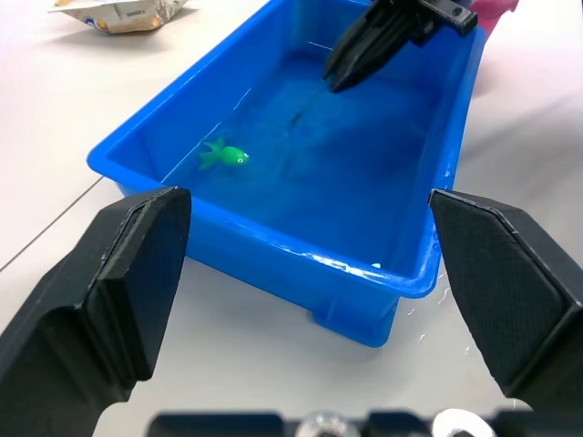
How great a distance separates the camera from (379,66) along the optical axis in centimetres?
27.3

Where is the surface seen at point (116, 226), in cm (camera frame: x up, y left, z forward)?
(-0.2, 3.3, 6.8)

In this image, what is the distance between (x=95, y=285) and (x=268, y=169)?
23.1 cm

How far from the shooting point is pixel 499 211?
72mm

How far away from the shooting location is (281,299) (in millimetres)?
229

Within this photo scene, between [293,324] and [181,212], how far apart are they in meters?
0.149

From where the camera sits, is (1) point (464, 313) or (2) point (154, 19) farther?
(2) point (154, 19)

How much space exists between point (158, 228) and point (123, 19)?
0.457 m

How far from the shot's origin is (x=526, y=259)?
0.206ft

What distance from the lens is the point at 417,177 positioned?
0.277m

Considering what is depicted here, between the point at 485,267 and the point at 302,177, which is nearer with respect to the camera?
the point at 485,267

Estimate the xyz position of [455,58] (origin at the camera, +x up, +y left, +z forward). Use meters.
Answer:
(0.139, -0.146, 0.313)

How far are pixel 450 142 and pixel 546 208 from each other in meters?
0.136

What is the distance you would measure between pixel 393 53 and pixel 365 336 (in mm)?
203

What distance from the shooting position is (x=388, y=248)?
243 millimetres

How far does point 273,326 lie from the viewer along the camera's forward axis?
0.218 m

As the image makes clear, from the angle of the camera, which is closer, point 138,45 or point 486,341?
point 486,341

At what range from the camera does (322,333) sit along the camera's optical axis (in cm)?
21.6

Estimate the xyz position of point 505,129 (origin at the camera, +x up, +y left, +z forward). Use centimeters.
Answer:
(8.8, -21.7, 35.8)

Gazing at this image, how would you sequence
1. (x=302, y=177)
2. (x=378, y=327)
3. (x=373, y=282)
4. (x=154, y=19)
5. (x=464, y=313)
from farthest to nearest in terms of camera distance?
(x=154, y=19) → (x=302, y=177) → (x=378, y=327) → (x=373, y=282) → (x=464, y=313)

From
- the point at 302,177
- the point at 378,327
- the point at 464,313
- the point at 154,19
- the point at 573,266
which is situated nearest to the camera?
the point at 573,266

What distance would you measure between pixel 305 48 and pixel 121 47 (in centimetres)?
24.0

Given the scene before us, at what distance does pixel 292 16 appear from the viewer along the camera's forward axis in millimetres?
342
